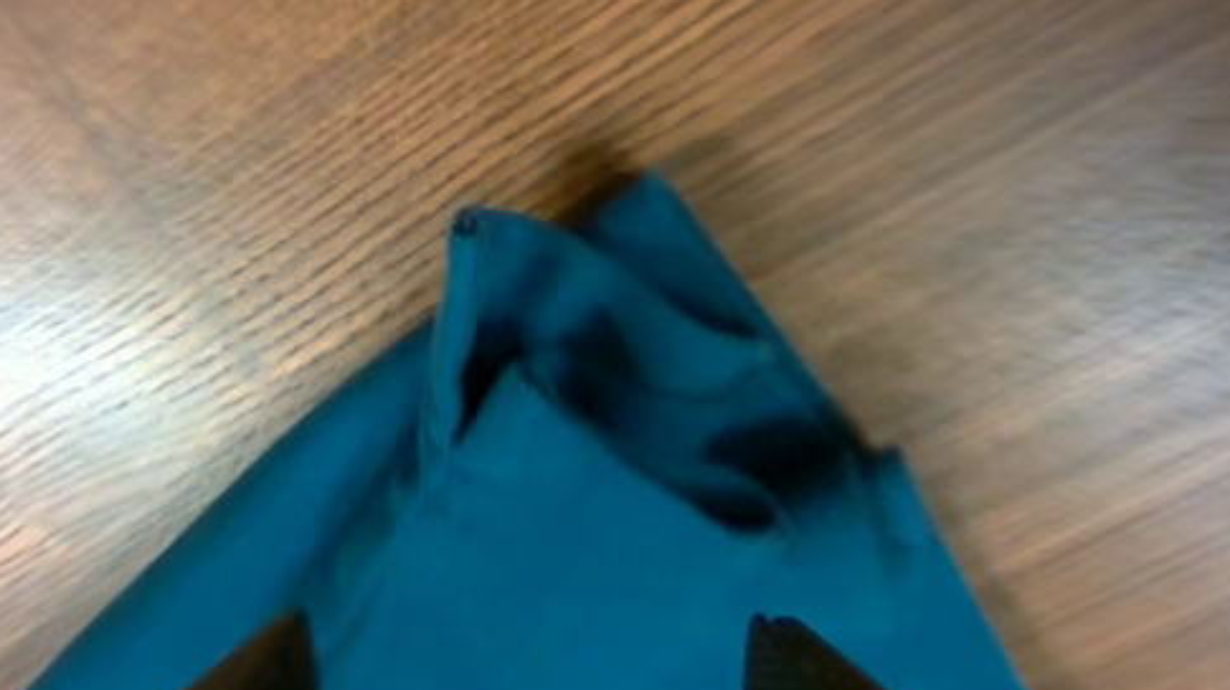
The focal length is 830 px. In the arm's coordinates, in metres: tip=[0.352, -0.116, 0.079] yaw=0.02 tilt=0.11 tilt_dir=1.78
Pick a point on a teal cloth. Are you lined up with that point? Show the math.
Teal cloth: at (584, 483)
Where the gripper would land: (560, 404)
Error right in the image ≈ 0.006 m
Error up in the image ≈ -0.018 m
Image right, in the arm's axes = (cos(yaw), sin(yaw)) = (cos(0.02), sin(0.02)) = (1.000, 0.020)
Image up, in the arm's axes = (-sin(yaw), cos(yaw)) = (-0.020, 1.000)
Move = error right × image right + error up × image up = 0.006 × (1.000, 0.020) + (-0.018) × (-0.020, 1.000) = (0.006, -0.018) m
Target = tip + move = (0.352, -0.116) + (0.006, -0.018) = (0.358, -0.134) m
Distance to move = √(0.006² + (-0.018)²) = 0.019 m
Lined up (within 0.02 m)? 0.019 < 0.02, so yes
